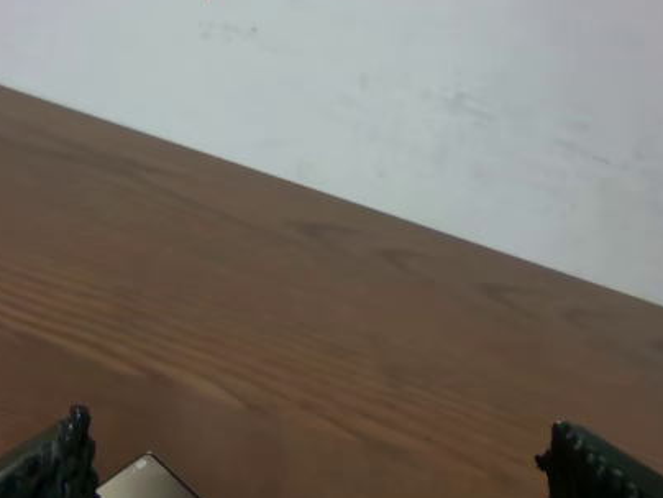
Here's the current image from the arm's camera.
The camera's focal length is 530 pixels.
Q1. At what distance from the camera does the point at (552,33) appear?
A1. approx. 531 mm

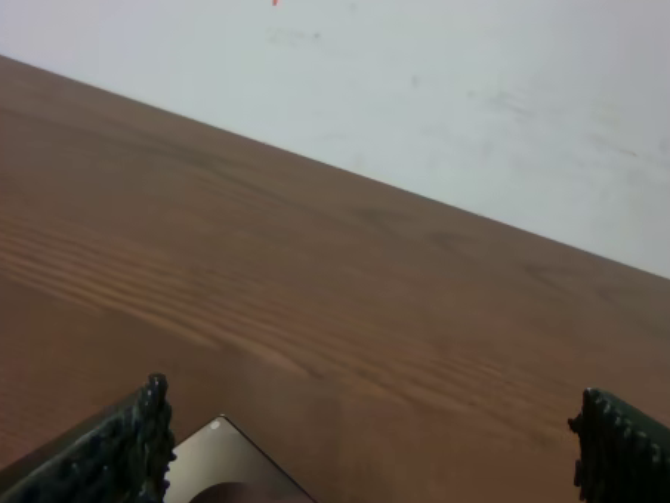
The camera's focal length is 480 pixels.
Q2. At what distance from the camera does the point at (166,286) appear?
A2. approx. 359 mm

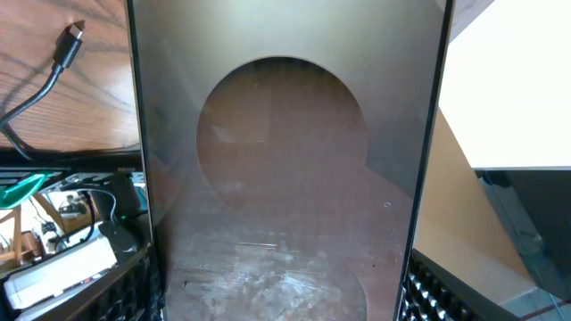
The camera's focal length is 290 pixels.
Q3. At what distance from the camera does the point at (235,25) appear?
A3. approx. 70 mm

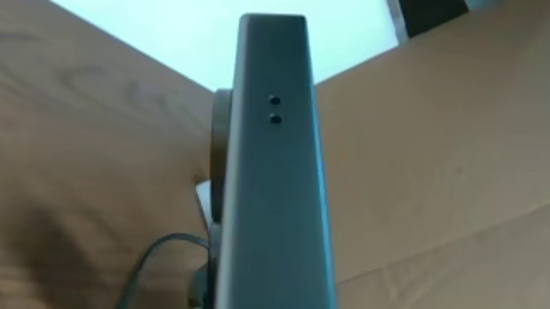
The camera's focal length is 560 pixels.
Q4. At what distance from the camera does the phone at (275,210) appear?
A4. approx. 87 mm

